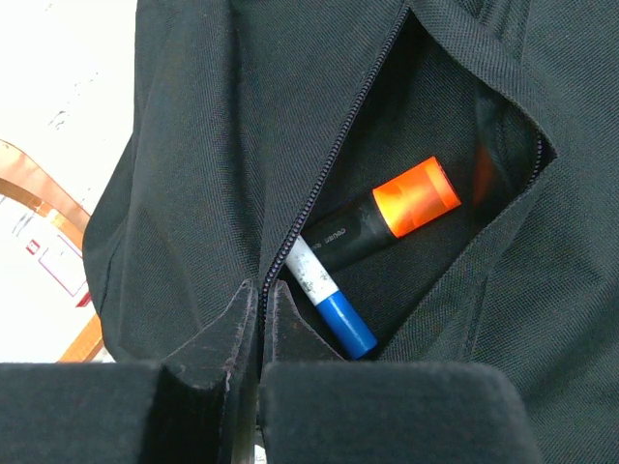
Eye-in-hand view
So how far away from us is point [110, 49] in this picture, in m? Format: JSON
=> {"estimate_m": 0.35}
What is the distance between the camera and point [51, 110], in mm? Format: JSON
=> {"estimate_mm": 349}
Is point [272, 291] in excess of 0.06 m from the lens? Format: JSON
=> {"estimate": true}
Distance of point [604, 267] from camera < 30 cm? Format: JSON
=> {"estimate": true}
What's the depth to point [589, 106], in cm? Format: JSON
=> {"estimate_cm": 17}
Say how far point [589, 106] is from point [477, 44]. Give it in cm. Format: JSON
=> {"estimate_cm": 5}
